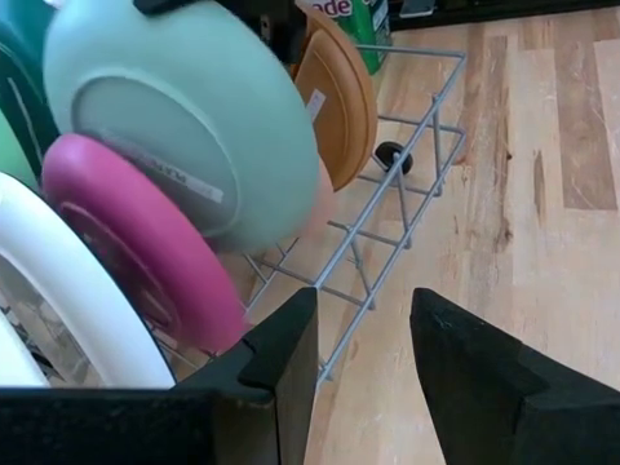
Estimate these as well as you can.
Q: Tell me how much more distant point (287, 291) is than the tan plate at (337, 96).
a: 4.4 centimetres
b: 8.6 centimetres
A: b
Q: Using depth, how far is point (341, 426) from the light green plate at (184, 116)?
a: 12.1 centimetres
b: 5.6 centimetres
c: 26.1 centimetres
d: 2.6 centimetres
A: c
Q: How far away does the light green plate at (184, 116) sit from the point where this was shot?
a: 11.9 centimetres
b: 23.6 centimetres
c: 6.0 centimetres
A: b
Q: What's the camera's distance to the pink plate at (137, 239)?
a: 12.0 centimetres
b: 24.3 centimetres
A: b
